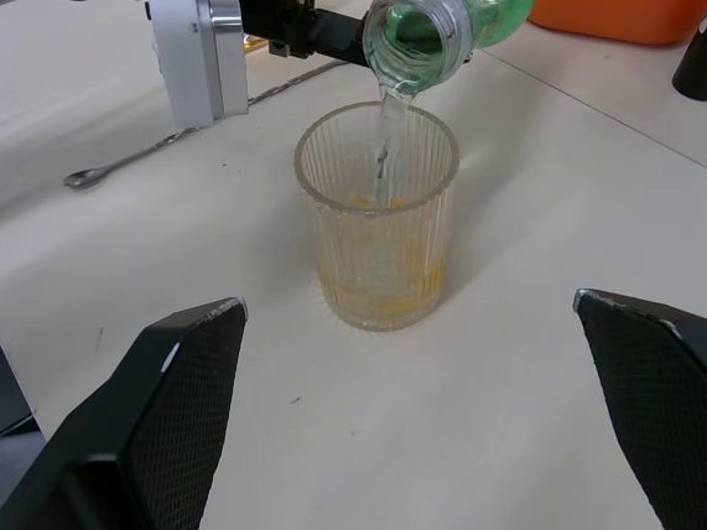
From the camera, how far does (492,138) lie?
13.36 inches

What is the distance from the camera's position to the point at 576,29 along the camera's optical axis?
399 mm

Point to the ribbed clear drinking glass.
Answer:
(378,229)

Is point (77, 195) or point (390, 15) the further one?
point (77, 195)

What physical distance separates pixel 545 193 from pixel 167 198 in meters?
0.244

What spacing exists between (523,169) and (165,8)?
0.789 feet

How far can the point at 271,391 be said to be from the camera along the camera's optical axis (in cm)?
24.0

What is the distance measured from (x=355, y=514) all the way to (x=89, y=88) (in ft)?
1.253

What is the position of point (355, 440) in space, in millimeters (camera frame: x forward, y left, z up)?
(224, -1, -81)

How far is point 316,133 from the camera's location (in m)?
0.211

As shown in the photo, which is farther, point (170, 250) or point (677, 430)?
point (170, 250)

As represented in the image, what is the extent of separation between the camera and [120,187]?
12.92 inches

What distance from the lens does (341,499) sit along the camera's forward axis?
0.209m

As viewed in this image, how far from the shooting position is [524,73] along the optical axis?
381mm

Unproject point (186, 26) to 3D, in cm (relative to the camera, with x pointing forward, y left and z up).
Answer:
(15.3, 5.3, 7.5)

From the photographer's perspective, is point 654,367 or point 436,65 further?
point 436,65

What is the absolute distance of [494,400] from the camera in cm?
23.0

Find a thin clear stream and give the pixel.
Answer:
[385, 135]

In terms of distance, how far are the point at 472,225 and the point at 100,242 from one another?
0.228 m
